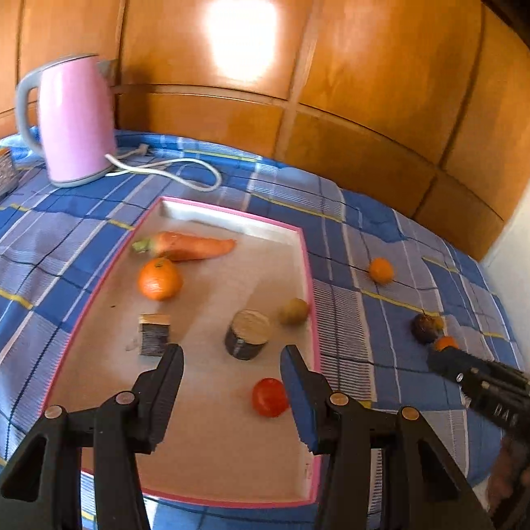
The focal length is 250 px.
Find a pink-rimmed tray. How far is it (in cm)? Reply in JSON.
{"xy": [220, 453], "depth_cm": 14.7}
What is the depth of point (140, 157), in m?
0.45
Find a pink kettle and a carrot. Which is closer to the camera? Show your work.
Pink kettle: pixel (75, 113), depth: about 27.0 cm
Carrot: pixel (172, 245), depth: about 24.3 cm
Depths: 24.3 < 27.0
Closer to the camera: carrot
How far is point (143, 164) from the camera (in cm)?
42.5
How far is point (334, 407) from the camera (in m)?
0.07
